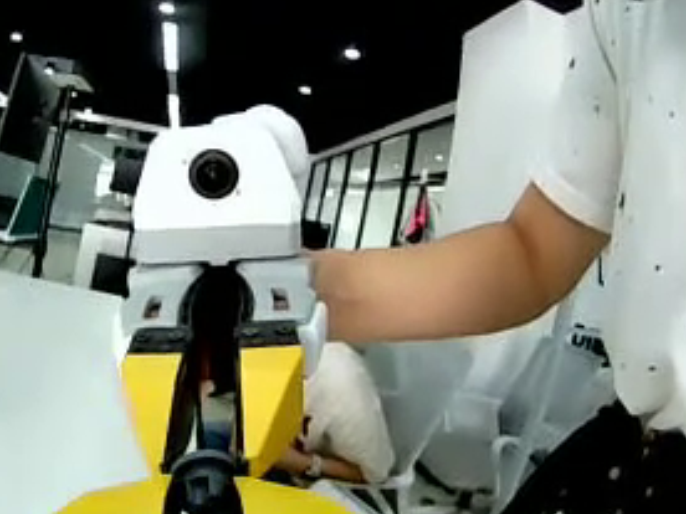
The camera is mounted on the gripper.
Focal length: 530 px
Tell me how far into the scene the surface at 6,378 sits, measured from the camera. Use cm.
72.0cm
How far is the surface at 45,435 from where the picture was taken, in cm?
59.4cm
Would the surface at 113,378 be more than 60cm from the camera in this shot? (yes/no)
yes
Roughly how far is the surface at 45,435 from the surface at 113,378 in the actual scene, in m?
0.313m
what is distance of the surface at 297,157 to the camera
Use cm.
25.7cm
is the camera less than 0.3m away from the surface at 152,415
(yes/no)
yes
